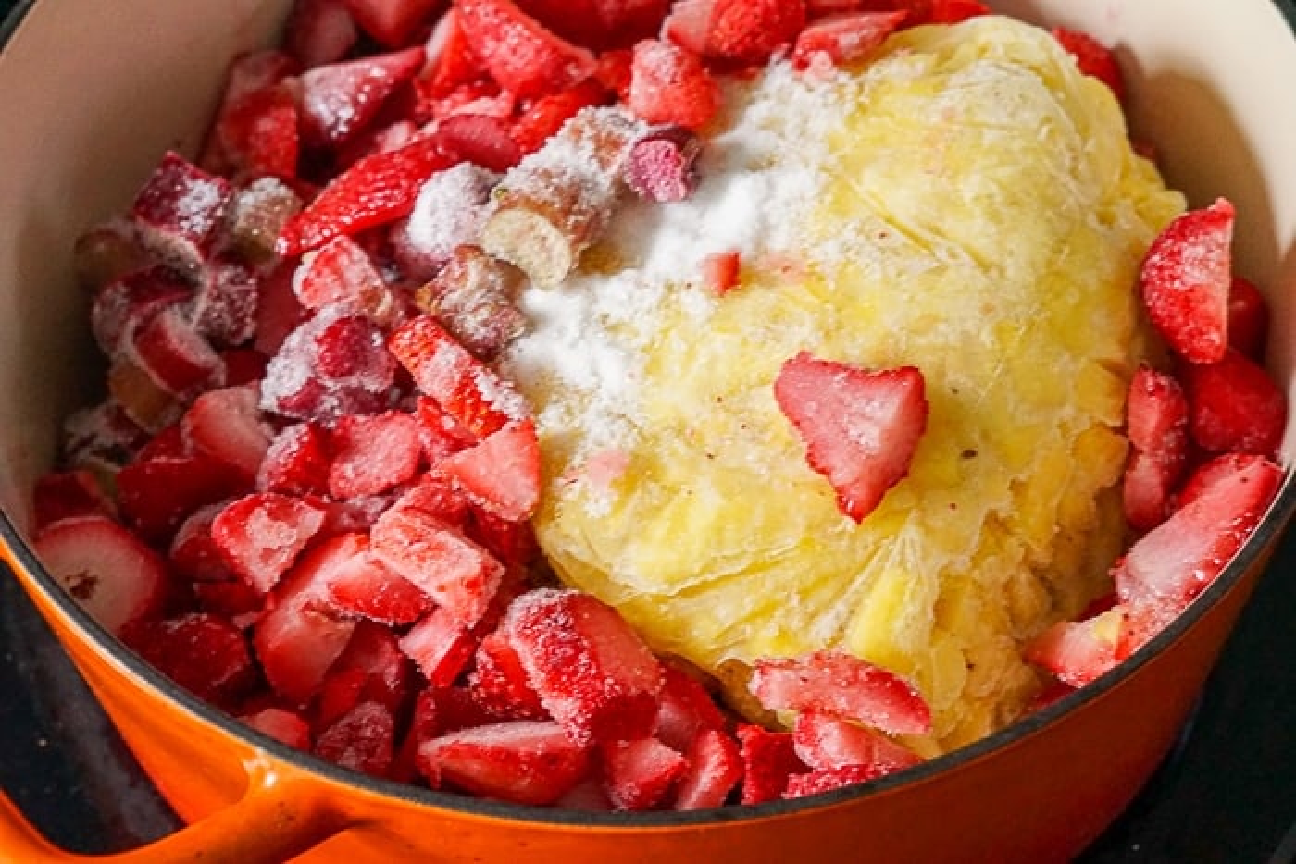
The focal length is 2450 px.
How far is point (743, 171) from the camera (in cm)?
49.1
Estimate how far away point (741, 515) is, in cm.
45.4
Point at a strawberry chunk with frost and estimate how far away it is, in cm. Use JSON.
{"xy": [841, 691], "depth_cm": 43.6}
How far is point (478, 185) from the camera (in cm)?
49.3
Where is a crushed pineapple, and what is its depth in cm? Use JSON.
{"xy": [874, 278], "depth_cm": 47.1}
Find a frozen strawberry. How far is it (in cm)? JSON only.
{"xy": [1195, 539], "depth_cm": 45.3}
